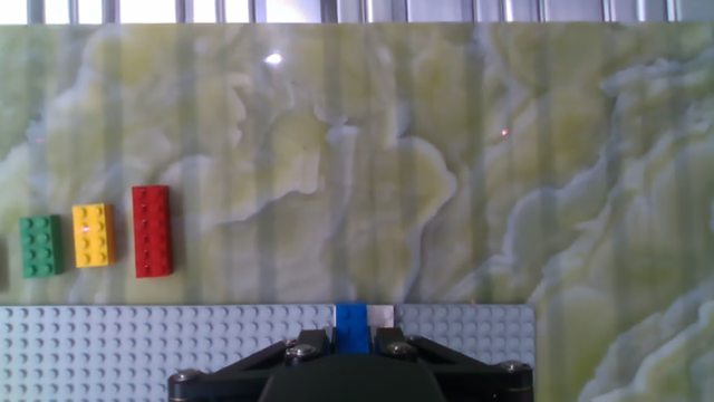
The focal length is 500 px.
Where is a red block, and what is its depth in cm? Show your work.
Location: (150, 195)
Edge pixels: (150, 185), (154, 276)
Span in pixels = √((154 - 150)² + (276 - 185)²) = 91 px
Actual span ≈ 4.7 cm
Depth = focal length · actual span / span in pixels = 500 · 4.7 / 91 = 25.8 cm
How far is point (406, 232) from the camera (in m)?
0.28
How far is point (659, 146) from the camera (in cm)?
29.1
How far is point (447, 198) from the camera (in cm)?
28.3
